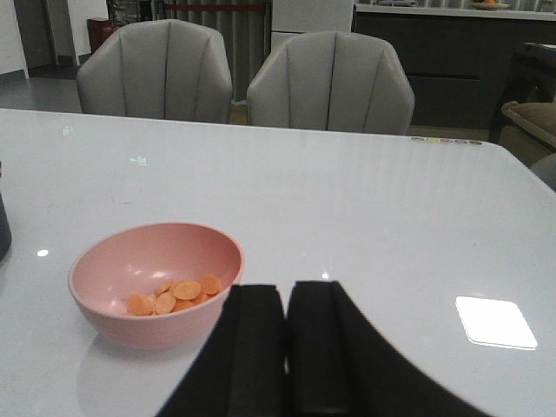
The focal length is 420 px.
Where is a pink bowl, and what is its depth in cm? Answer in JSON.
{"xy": [132, 261], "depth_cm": 38.4}
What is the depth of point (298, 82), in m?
1.239
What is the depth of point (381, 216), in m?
0.551
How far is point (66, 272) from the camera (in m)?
0.426
